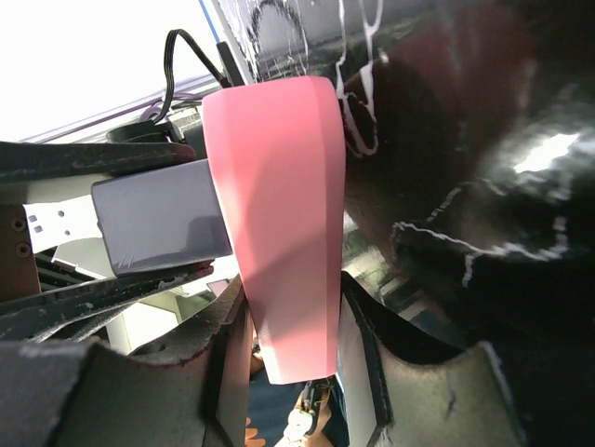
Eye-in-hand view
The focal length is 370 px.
**Question:** What's the minimum gripper opening that fits around the pink block?
**Answer:** 28 mm.

**Question:** How far from the camera would you say the pink block is?
**Answer:** 77 mm.

